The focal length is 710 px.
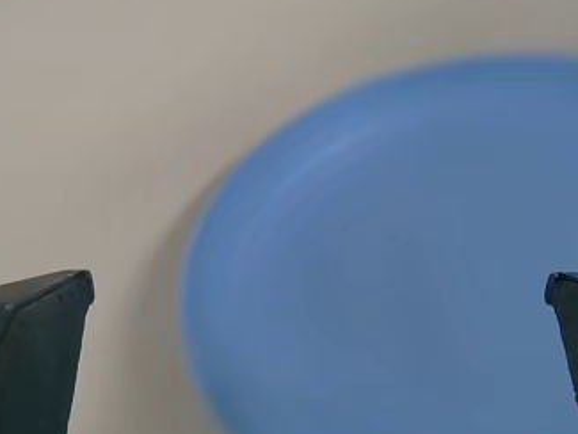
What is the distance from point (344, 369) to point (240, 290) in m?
0.041

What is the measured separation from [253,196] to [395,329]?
6.5cm

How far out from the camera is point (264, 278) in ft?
0.742

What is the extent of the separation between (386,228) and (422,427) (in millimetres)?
67

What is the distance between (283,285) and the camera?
22.5cm

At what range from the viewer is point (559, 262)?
221mm

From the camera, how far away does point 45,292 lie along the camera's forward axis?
0.086m

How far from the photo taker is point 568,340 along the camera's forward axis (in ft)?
0.328

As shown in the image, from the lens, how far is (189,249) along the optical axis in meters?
0.231

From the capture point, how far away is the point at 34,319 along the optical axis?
0.080m

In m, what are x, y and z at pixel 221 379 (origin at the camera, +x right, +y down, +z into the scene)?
(-0.021, 0.050, 0.212)

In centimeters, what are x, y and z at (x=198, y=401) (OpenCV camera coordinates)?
(-2.8, 5.6, 21.1)

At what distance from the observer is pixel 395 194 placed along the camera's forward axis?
0.790 feet

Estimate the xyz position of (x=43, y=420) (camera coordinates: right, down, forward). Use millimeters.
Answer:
(-28, 23, 79)

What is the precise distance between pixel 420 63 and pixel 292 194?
0.255 ft

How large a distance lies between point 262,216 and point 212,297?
0.032m

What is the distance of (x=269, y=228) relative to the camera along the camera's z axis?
233 millimetres
